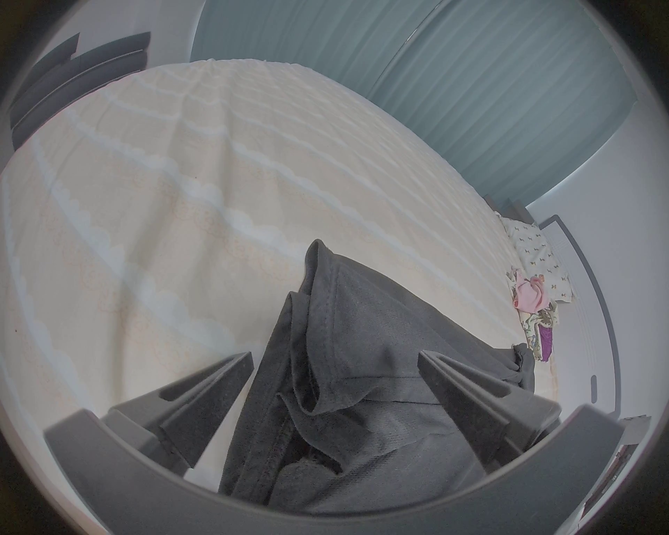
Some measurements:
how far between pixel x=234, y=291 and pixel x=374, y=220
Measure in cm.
They're about 15.8 cm apart.
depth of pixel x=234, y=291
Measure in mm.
98 mm, roughly.
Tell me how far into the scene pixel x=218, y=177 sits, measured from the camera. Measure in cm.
Somewhere near 12.3 cm.
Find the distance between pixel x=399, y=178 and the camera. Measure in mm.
301 mm from the camera.
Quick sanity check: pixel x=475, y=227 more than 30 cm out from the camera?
yes
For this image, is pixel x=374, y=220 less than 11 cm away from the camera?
no
